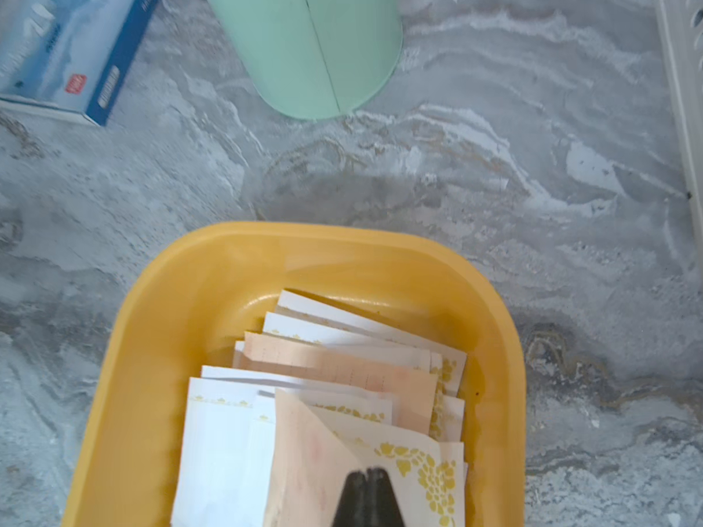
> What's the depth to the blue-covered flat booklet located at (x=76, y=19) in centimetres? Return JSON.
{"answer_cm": 30.1}
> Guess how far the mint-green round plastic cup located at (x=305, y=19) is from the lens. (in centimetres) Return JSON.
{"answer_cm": 19.1}
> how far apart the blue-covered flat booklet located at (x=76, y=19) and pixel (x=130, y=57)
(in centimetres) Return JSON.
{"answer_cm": 4.8}
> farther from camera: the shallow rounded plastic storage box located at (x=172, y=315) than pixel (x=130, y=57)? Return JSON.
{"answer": false}
